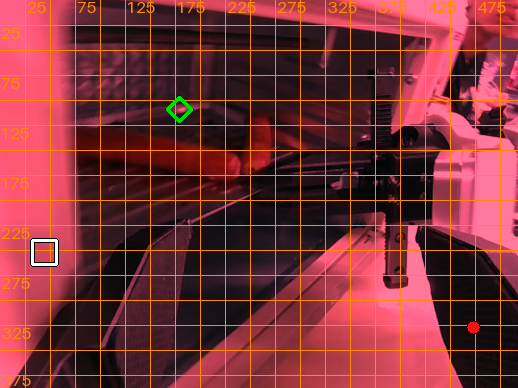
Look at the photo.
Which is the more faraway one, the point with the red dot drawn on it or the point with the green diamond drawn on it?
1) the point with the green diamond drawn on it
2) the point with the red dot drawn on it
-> 1)
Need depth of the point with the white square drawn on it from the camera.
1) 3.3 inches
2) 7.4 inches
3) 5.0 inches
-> 1)
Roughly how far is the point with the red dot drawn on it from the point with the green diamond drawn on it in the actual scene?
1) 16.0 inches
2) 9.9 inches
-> 1)
